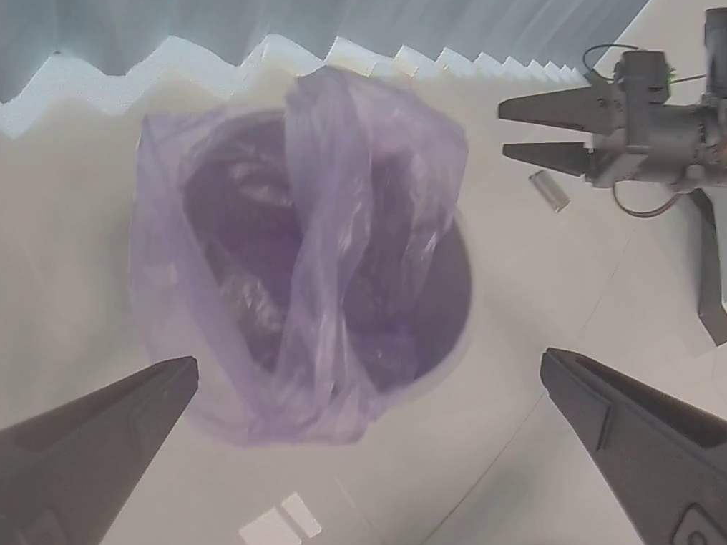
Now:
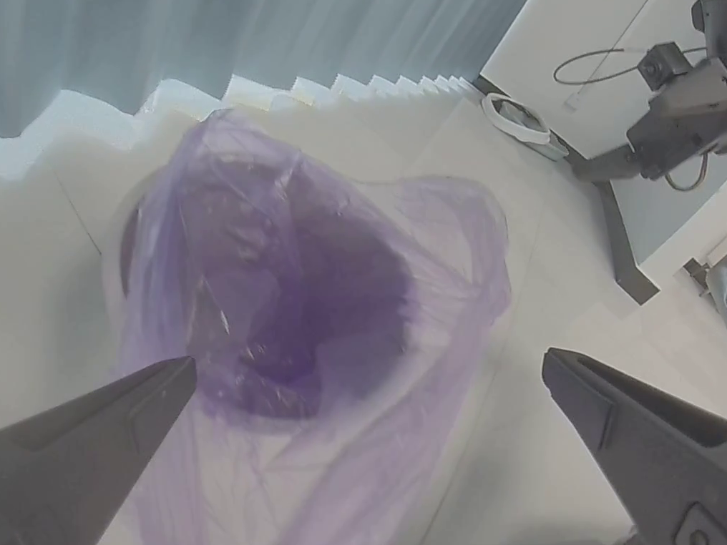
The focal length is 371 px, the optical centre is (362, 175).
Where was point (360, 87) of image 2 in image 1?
[465, 63]
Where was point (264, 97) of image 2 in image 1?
[366, 62]
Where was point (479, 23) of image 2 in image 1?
[599, 12]
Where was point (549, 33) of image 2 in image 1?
[672, 33]
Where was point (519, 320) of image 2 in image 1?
[587, 333]
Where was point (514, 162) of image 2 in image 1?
hidden
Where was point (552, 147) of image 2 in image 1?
hidden
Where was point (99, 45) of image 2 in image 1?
out of view
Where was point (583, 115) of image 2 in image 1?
hidden
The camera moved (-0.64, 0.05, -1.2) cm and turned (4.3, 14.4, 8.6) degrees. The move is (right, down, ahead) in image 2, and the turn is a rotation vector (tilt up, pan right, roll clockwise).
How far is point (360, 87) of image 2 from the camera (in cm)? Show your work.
Match in image 1: (465, 63)
Lens distortion: small
Without the rotation = (465, 63) rotated by (-4.3, -14.4, -8.6) degrees = (354, 89)
Disparity in x = 354 - 360 = -6 px, too small to triangulate
Depth by eye ≈ 127.9 cm
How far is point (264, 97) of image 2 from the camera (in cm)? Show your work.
Match in image 1: (366, 62)
Lens distortion: small
Without the rotation = (366, 62) rotated by (-4.3, -14.4, -8.6) degrees = (257, 96)
Disparity in x = 257 - 264 = -7 px, too small to triangulate
Depth by eye ≈ 91.7 cm
